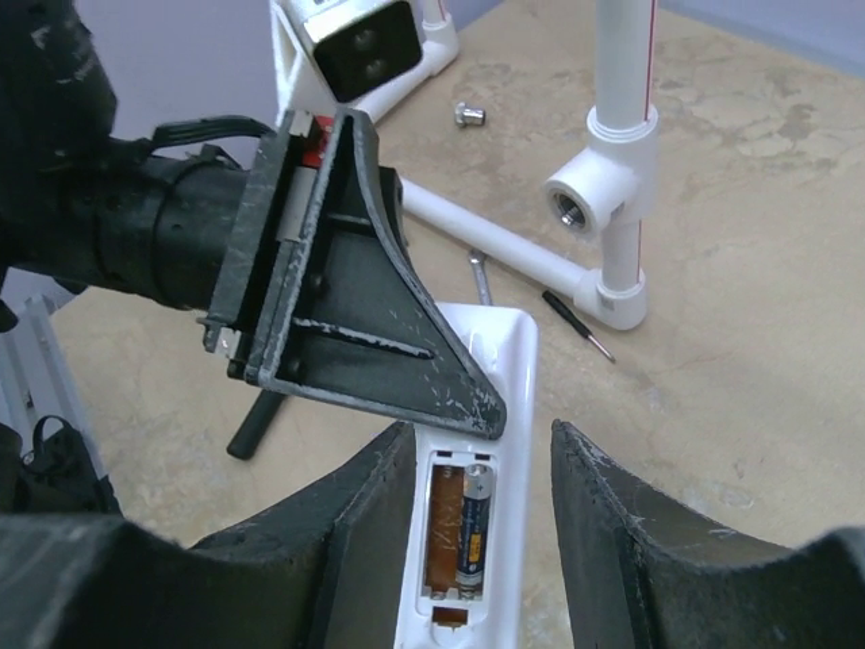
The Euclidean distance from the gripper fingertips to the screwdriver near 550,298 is 31.4 centimetres.
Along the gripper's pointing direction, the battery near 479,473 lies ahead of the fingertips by 2.3 centimetres.
